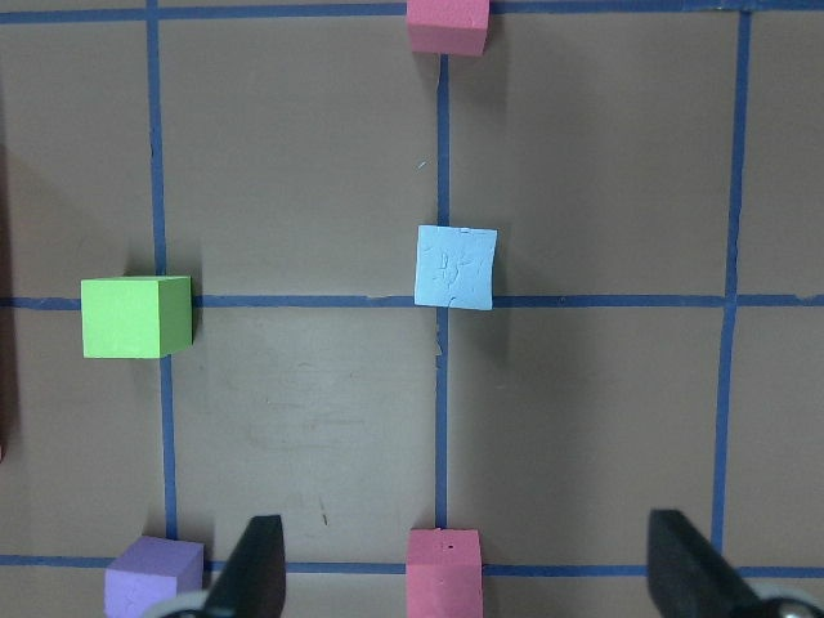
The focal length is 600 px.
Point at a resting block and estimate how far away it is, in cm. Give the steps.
Position in the image: (135, 316)
Endpoints: (136, 277), (136, 357)
Size in pixels = 357 − 277 = 80 px
Actual size ≈ 6.0 cm
Distance from the camera = focal length × actual size ÷ size in pixels = 600 × 6.0 ÷ 80 = 45.0 cm
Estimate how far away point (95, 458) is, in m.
0.532
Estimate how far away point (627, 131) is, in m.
0.485
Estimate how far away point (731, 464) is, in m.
0.518
